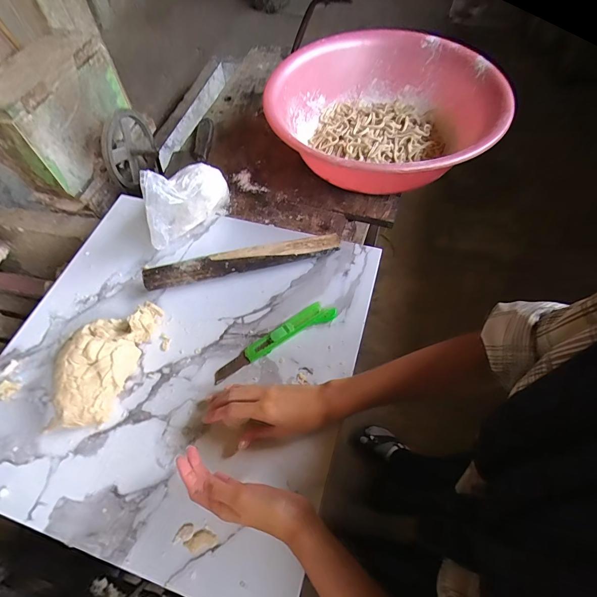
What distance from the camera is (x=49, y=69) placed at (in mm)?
784

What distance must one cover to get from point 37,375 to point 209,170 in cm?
39.9

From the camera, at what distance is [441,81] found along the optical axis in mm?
687

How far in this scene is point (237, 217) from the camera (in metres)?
0.612

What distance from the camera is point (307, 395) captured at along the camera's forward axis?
40.8 cm

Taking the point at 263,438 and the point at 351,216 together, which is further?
the point at 351,216

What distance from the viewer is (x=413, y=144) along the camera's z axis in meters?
0.666

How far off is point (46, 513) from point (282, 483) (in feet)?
0.906

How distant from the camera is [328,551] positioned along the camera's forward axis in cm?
29.9

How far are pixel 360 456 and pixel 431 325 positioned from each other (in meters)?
0.836

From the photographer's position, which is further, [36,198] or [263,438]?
[36,198]

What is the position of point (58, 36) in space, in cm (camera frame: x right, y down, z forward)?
(-59.7, -65.3, 85.8)

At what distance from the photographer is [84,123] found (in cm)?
88.8

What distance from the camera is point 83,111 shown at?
87.7cm

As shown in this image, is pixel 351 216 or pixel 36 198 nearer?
pixel 351 216

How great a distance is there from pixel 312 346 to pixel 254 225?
254 millimetres

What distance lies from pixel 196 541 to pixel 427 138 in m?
0.747

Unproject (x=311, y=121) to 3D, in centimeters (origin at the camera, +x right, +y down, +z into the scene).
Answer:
(2.7, -36.9, 72.1)

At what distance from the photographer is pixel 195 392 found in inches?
18.24

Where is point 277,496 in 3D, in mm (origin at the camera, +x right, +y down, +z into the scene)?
(-20, 187, 324)

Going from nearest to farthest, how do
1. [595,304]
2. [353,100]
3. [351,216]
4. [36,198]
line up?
[595,304] → [351,216] → [353,100] → [36,198]

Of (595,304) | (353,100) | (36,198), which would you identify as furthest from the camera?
(36,198)

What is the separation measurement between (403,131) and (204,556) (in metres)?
0.754
